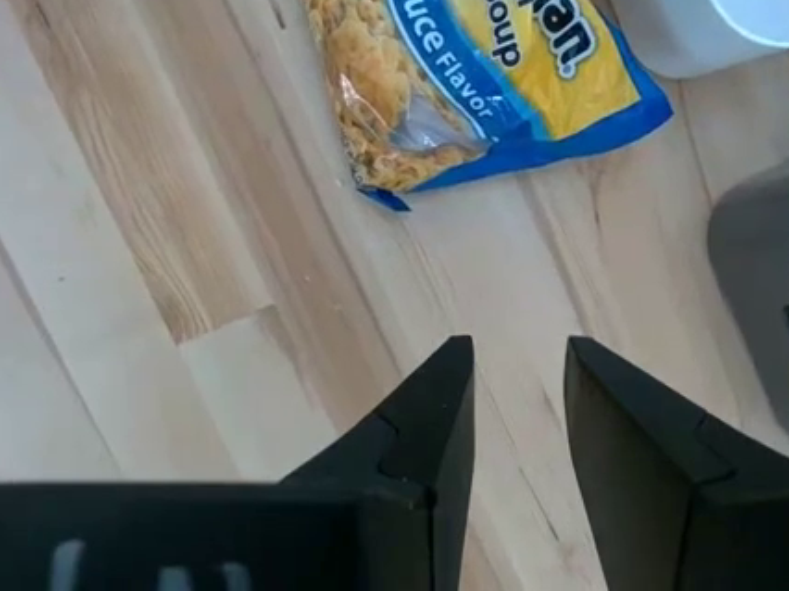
vertical gripper jog to the blue soy-sauce packet at (x=476, y=36) in wrist frame: 6 centimeters up
fingers to the blue soy-sauce packet at (x=476, y=36) forward along the tool axis: 11 centimeters
